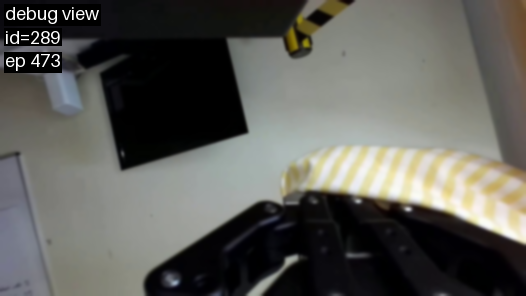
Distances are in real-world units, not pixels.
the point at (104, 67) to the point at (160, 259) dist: 3.4 ft.
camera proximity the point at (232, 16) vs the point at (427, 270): The point at (427, 270).
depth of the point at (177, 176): 5.0 ft.
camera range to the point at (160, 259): 5.1 ft.
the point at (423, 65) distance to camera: 4.6 ft.
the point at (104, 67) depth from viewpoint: 5.1 ft.
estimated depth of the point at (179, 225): 5.1 ft.
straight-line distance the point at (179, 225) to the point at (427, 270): 5.2 ft.
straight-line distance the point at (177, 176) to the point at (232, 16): 4.8 ft.
